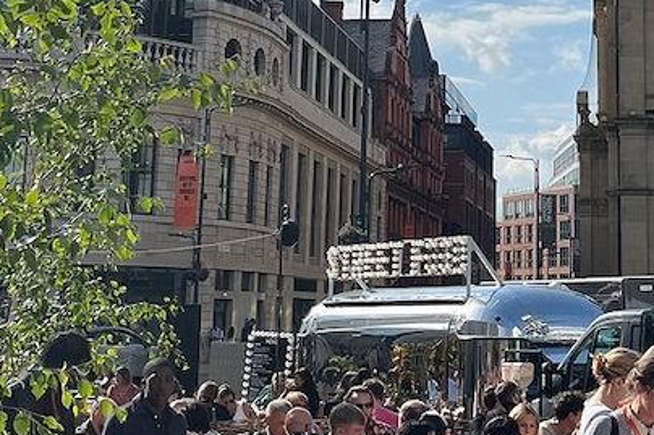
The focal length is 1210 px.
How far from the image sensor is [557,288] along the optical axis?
23762 millimetres

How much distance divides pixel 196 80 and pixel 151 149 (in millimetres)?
37085

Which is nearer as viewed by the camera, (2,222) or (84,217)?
(2,222)

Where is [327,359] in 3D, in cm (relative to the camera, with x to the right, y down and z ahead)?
(5, 286, 2489)

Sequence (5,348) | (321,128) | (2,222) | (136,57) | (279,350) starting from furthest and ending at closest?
1. (321,128)
2. (279,350)
3. (136,57)
4. (5,348)
5. (2,222)

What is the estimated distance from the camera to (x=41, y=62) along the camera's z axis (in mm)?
6977

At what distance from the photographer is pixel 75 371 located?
5294 mm

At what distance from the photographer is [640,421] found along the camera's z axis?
243 inches

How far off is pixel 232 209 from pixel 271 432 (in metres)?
36.1

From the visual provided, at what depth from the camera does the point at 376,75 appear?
7523 centimetres

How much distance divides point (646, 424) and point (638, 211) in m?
32.0

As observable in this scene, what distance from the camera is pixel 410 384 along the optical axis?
77.0 ft

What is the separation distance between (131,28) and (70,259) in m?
3.41

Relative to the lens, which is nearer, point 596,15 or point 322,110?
point 596,15

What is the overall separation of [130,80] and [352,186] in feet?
192

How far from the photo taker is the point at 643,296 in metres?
27.9

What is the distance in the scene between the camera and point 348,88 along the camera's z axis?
67.6 m

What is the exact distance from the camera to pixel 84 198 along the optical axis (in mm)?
10032

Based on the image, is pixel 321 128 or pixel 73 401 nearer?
pixel 73 401

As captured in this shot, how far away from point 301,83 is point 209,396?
44.0m

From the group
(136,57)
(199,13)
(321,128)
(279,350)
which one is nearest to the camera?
(136,57)

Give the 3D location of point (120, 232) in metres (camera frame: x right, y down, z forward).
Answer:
(-1.09, 0.07, 6.66)

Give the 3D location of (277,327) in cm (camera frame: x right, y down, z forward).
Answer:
(-199, 457, 5172)
